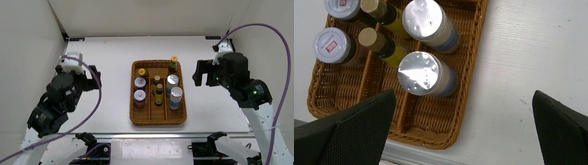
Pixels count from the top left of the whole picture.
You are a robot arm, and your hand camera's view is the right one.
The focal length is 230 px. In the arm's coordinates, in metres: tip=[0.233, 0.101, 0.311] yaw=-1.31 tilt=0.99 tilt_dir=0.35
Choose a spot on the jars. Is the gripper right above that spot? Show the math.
Jars: pixel (342, 0)
Spot straight below the gripper: (490, 92)
Error right in the picture ≈ -0.245 m
Error up in the picture ≈ 0.152 m
Picture right, in the arm's axes = (cos(yaw), sin(yaw)) = (cos(-1.31), sin(-1.31)) = (0.258, -0.966)
Picture up, in the arm's axes = (-sin(yaw), cos(yaw)) = (0.966, 0.258)
Move = error right × picture right + error up × picture up = -0.245 × (0.258, -0.966) + 0.152 × (0.966, 0.258) = (0.084, 0.276) m
New position = tip + move = (0.233, 0.101) + (0.084, 0.276) = (0.317, 0.377) m
Distance to move = √(0.084² + 0.276²) = 0.288 m
Lined up (within 0.02 m)? 0.288 ≥ 0.02, so no
